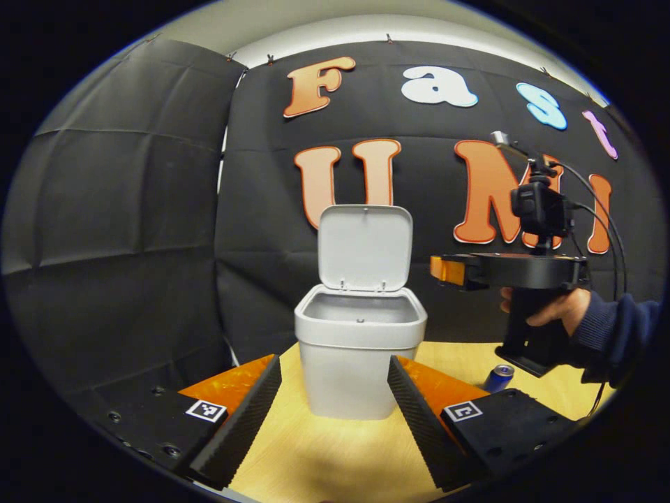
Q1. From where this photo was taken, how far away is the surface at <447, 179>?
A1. 57.6 centimeters, roughly.

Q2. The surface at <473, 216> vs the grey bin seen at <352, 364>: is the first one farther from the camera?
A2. Yes

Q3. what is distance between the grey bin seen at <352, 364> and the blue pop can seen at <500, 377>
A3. Just about 40.9 centimeters.

